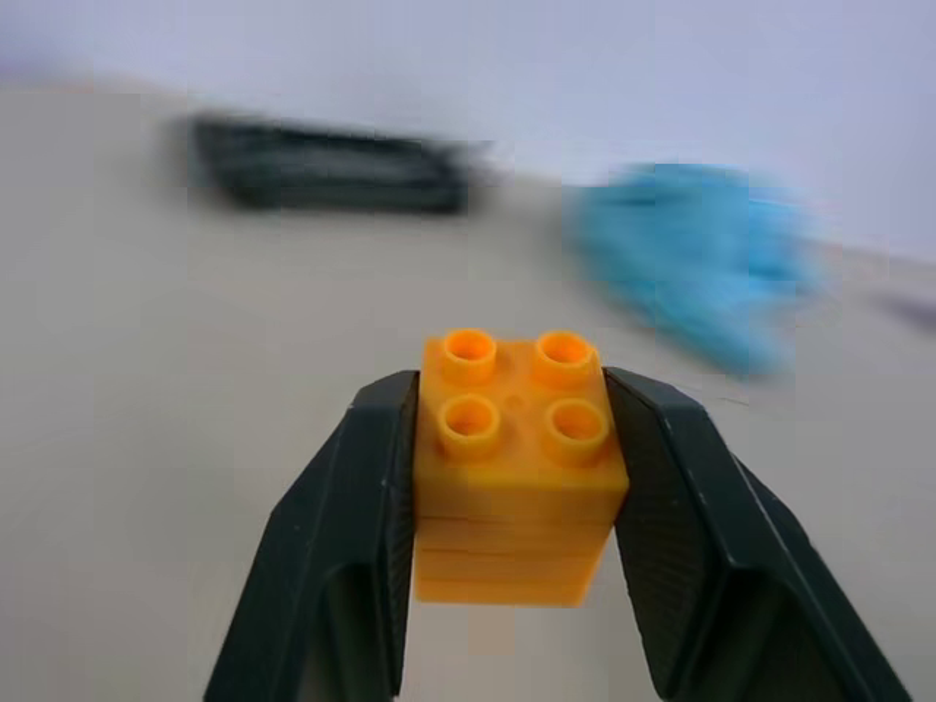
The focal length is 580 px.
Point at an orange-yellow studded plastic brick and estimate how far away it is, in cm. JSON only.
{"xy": [514, 476], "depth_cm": 8.1}
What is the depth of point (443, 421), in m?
0.082
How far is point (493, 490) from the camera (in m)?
0.081
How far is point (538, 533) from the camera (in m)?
0.089
